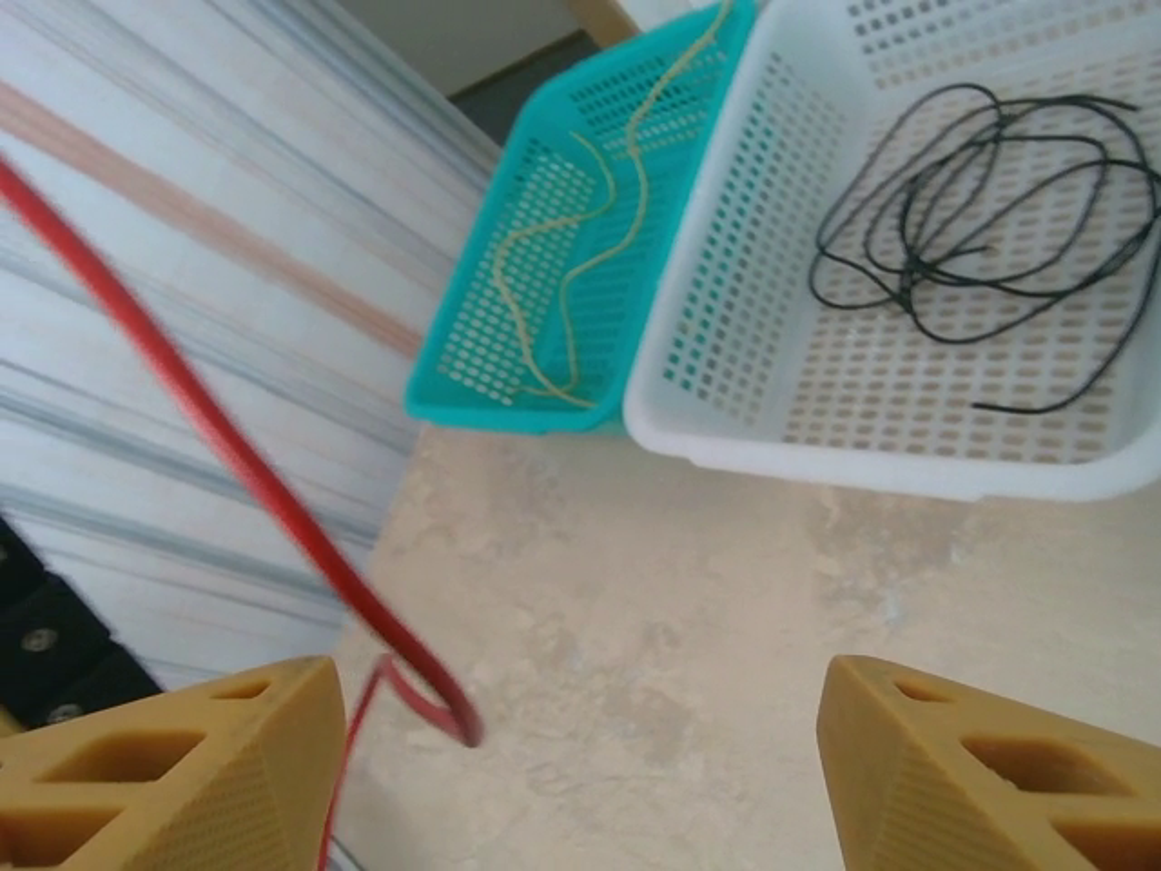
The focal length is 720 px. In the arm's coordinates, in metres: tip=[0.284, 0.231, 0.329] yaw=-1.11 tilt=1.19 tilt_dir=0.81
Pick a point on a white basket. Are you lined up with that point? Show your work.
White basket: pixel (755, 380)
Spot straight below the gripper: (1093, 842)
Offset right in the image ≈ -0.095 m
Offset up in the image ≈ 0.264 m
Image right, in the arm's axes = (cos(yaw), sin(yaw)) = (cos(-1.11), sin(-1.11)) = (0.445, -0.896)
Image up, in the arm's axes = (-sin(yaw), cos(yaw)) = (0.896, 0.445)
Move = offset right × image right + offset up × image up = -0.095 × (0.445, -0.896) + 0.264 × (0.896, 0.445) = (0.194, 0.203) m
New position = tip + move = (0.284, 0.231) + (0.194, 0.203) = (0.478, 0.434) m
Distance to move = √(0.194² + 0.203²) = 0.281 m
Lined up (within 0.02 m)? 0.281 ≥ 0.02, so no
